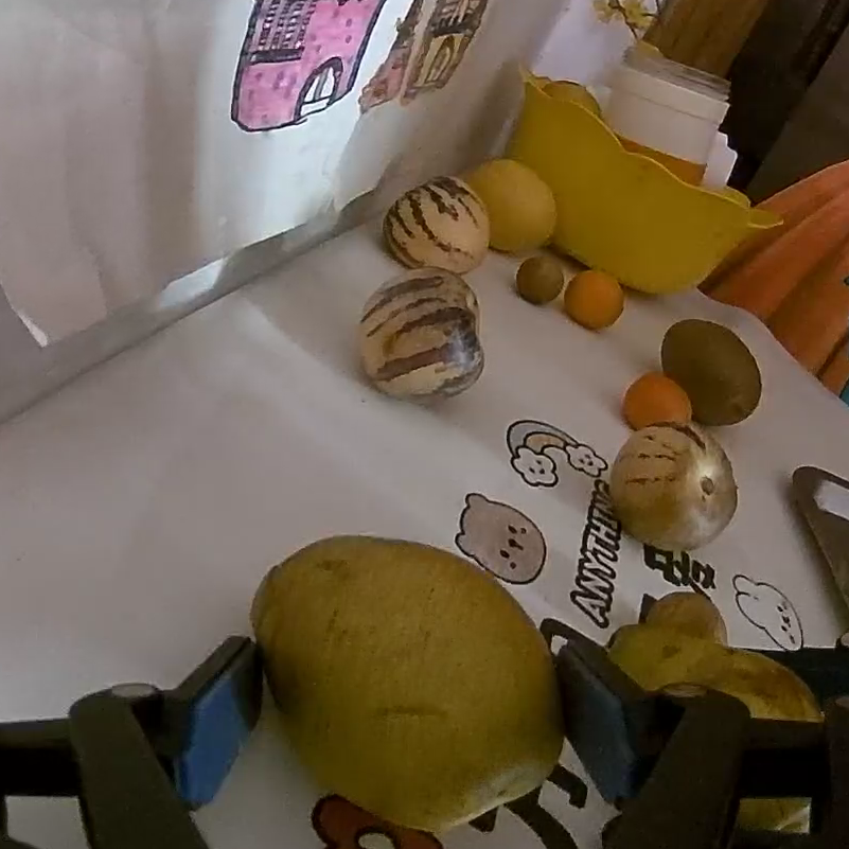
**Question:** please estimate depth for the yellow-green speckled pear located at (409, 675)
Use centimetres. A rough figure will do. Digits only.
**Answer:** 13

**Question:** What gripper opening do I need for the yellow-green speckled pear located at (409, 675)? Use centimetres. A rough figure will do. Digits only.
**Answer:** 5

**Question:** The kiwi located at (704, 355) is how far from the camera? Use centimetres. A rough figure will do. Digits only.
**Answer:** 39

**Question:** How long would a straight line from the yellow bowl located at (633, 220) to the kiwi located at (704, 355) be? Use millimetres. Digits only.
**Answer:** 125

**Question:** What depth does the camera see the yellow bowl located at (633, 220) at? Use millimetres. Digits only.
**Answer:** 468

